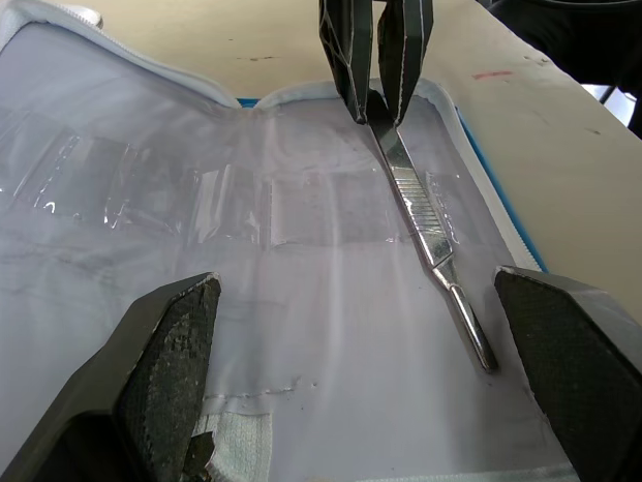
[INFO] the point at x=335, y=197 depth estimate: 0.13 meters.
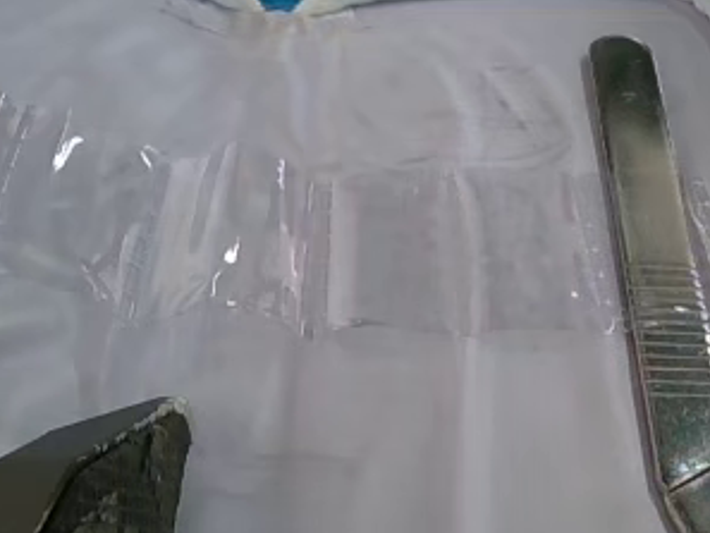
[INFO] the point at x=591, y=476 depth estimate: 0.10 meters.
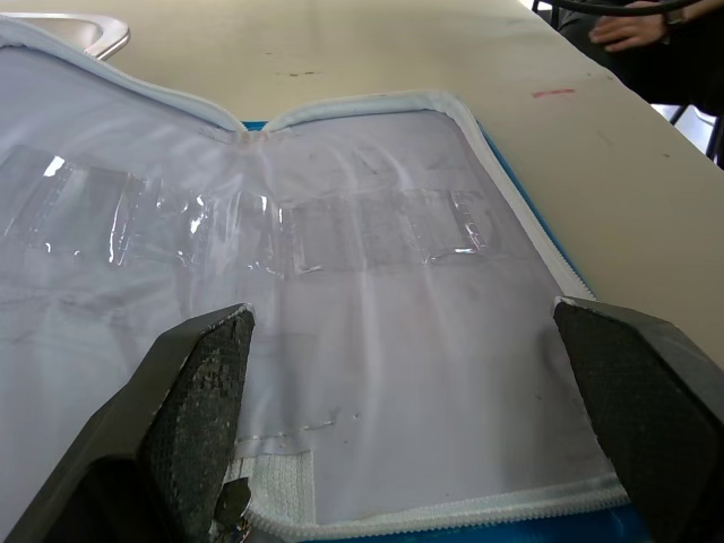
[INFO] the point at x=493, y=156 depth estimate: 0.15 meters.
